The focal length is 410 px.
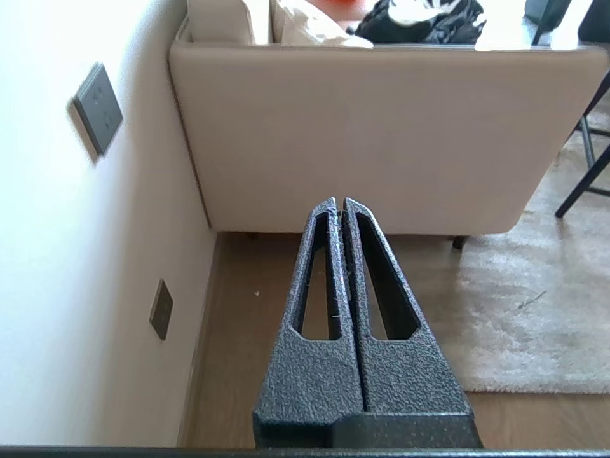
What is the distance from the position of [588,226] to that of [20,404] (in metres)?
1.550

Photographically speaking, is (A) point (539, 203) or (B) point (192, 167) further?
(A) point (539, 203)

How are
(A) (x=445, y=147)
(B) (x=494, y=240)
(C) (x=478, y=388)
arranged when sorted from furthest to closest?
(B) (x=494, y=240)
(C) (x=478, y=388)
(A) (x=445, y=147)

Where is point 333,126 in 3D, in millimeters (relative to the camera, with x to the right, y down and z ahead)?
(58, -213, 872)

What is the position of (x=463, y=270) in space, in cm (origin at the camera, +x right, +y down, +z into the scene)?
(47.3, 12.4, 124.0)

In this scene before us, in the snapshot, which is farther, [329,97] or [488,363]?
[488,363]

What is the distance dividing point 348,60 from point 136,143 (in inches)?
15.88

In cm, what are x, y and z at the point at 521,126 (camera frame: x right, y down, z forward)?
(45.4, -21.5, 87.4)

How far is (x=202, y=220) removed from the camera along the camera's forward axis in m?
1.067

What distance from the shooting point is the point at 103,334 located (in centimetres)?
53.0

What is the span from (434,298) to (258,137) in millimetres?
672

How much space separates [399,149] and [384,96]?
143mm

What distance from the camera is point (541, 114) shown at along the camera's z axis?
0.849 meters

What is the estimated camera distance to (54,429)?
0.425 m

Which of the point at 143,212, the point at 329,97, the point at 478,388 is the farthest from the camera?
the point at 478,388

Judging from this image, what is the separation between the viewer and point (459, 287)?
3.948ft

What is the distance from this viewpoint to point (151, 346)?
70.5 centimetres

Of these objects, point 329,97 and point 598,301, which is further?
point 598,301

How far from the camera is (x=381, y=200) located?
1.045 meters

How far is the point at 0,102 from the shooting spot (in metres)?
0.348

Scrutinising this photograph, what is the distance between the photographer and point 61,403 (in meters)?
0.435

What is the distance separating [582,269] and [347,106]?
932 millimetres

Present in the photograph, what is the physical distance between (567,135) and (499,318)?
0.511 m
